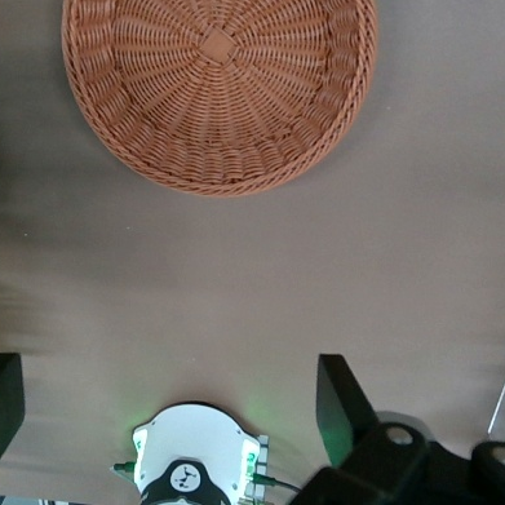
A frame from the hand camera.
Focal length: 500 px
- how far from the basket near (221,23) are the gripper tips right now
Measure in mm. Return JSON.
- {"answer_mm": 404}
